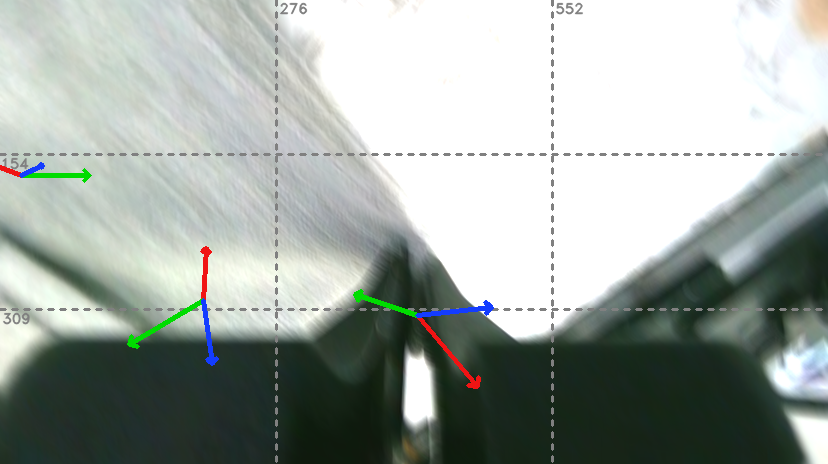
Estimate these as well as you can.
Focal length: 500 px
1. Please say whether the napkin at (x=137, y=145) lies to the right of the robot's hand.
Nope
